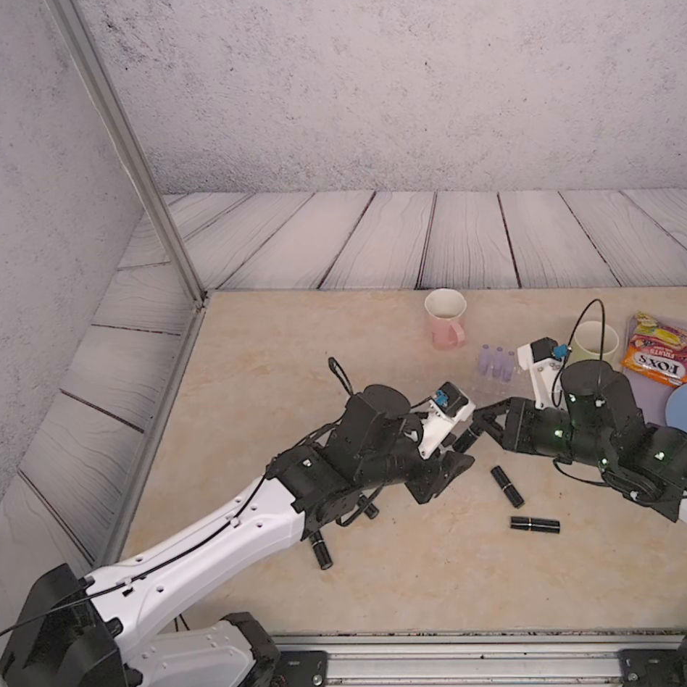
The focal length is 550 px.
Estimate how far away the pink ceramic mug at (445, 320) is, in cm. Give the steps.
Edge pixels: (445, 288), (445, 351)
True size ≈ 12.7 cm
Size in the image = 351 - 288 = 63 px
Distance = focal length * true size / size in the image = 550 * 12.7 / 63 = 110.9 cm
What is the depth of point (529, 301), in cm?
122.7
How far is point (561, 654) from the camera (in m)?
0.779
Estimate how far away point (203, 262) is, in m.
1.211
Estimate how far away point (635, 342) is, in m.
1.106
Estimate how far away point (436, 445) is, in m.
0.666
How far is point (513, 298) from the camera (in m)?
1.231
